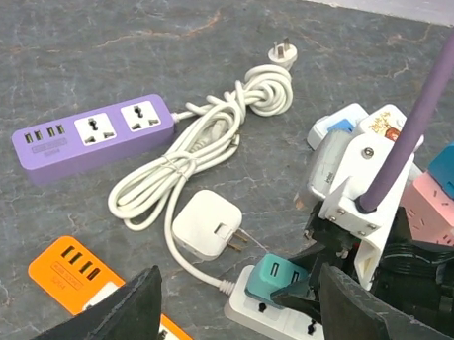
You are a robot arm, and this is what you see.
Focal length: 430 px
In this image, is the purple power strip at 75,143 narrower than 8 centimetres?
yep
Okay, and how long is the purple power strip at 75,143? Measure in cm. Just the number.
15.5
